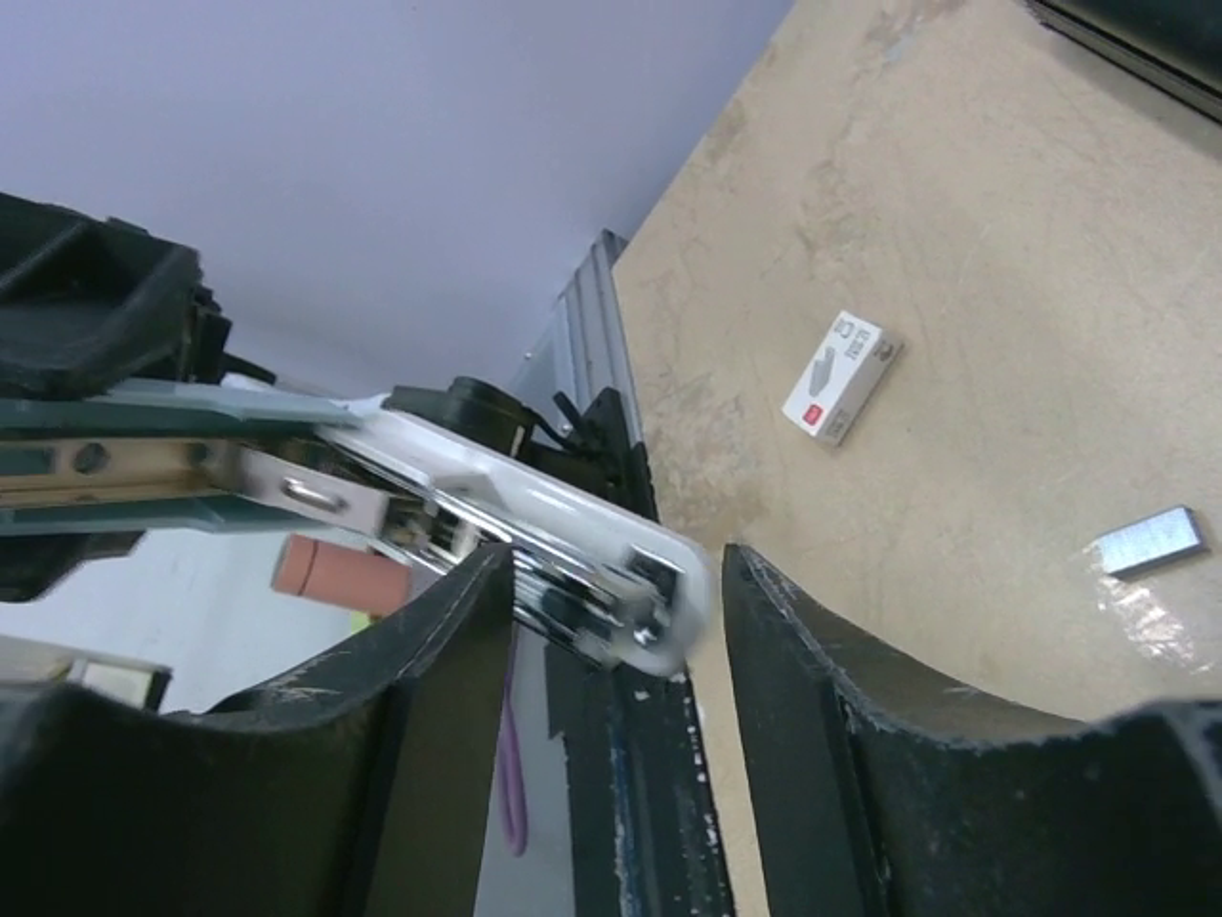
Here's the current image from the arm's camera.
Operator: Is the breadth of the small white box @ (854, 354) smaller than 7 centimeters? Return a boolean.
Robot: True
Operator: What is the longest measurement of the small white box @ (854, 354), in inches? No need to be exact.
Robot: It's about 2 inches long.
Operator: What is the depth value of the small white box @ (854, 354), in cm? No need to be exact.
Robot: Depth: 32 centimeters.
